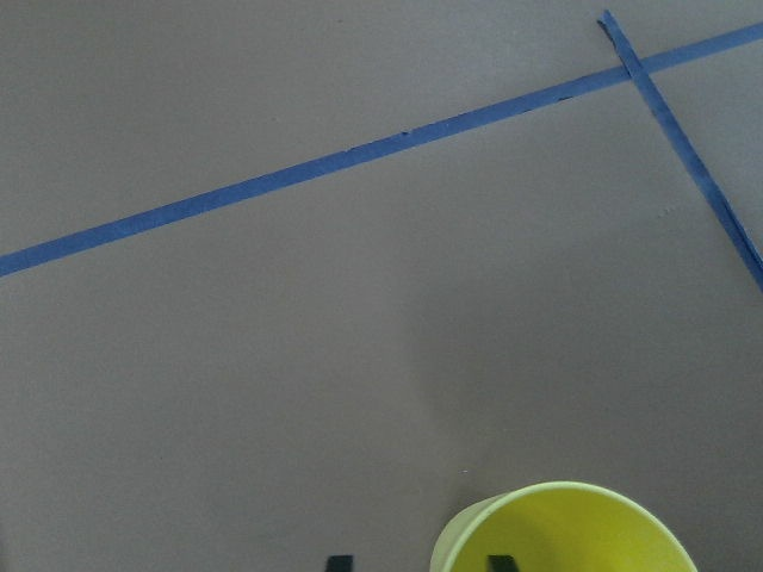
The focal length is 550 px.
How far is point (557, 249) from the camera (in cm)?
26.7
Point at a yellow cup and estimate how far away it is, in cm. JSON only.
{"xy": [557, 527], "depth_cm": 21.9}
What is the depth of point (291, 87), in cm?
28.7
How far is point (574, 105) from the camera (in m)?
0.293
